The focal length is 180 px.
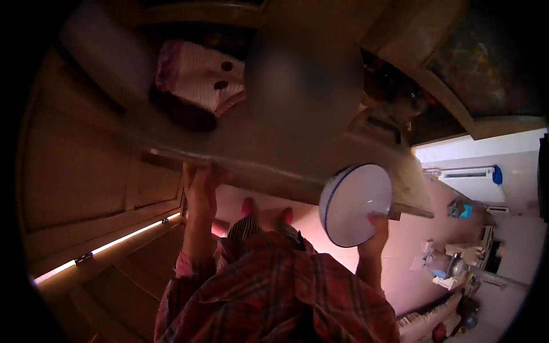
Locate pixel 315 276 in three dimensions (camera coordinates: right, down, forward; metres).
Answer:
(0.054, 0.167, 0.265)

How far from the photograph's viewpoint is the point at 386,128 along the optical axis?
51.9 cm

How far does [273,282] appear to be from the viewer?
0.801ft

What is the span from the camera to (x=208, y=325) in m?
0.150

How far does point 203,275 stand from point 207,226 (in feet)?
0.362

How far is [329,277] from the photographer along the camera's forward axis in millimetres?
268

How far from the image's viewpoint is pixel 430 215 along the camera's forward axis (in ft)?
1.243

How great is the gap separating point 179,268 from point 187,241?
7.1cm

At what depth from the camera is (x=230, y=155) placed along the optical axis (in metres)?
0.348

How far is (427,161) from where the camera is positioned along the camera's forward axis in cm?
144.7

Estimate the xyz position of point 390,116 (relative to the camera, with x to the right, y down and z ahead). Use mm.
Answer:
(375, -220, 512)

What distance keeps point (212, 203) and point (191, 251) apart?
10.4 centimetres

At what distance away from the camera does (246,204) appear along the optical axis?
126.3 cm

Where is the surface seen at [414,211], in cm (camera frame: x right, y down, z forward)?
(34.5, 8.6, 37.0)

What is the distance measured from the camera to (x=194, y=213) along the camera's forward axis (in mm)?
277
